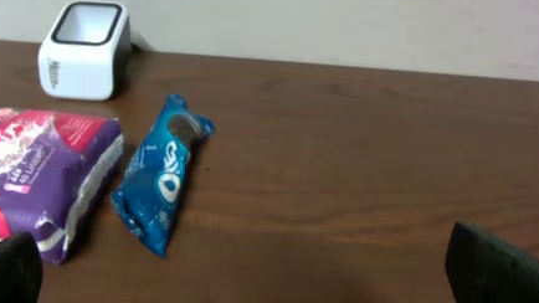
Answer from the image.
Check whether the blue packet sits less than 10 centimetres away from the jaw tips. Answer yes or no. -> no
